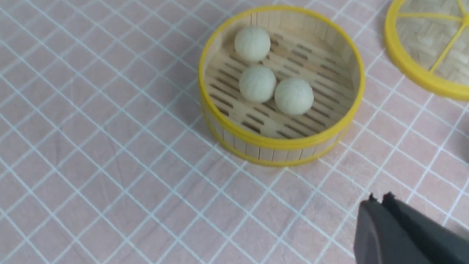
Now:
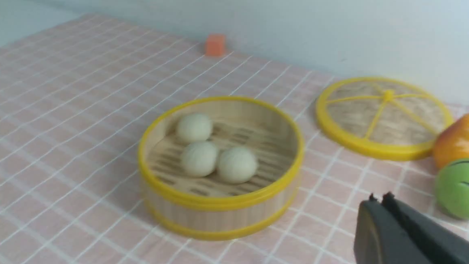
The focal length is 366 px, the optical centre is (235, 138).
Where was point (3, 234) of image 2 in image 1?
[84, 134]
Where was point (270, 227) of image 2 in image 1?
[320, 160]
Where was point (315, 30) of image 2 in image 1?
out of view
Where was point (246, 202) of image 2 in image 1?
[301, 144]
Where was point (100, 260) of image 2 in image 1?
[168, 170]
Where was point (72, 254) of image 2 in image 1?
[146, 161]
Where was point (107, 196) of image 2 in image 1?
[170, 106]
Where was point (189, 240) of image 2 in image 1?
[246, 163]
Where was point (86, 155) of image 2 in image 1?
[146, 55]
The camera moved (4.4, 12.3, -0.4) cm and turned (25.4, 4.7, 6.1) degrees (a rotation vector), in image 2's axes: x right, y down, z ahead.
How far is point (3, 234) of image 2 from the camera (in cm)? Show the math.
In image 1: (84, 134)
Lens distortion: small
With the camera's turn undone = (84, 134) rotated by (-25.4, -4.7, -6.1) degrees = (37, 332)
Shift in y = 332 - 234 = 98 px
Pixels from centre = 332 - 138 = 194 px
Depth = (focal length * move down - pixels from centre * move ahead) / shift = (366 * 12.3 - 194 * (-0.4)) / 98 = (4501.8 - (-77.6)) / 98 = 4579.4 / 98 = 46.7 cm
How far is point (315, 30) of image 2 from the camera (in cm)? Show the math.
In image 1: out of view, so can't triangulate
Estimated depth ≈ 73.8 cm
